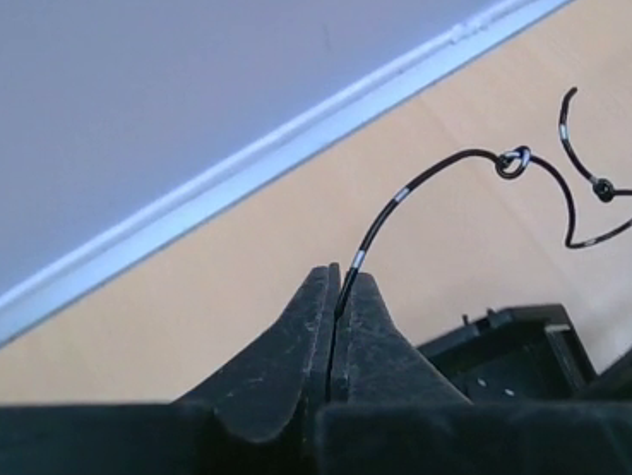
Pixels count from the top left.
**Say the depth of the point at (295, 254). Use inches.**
Estimated at 18.9 inches.

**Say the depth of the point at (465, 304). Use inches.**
Estimated at 17.5 inches.

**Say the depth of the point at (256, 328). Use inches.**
Estimated at 18.3 inches.

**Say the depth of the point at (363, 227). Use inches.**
Estimated at 18.7 inches.

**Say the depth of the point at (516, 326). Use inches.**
Estimated at 14.4 inches.

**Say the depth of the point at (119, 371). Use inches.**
Estimated at 18.6 inches.

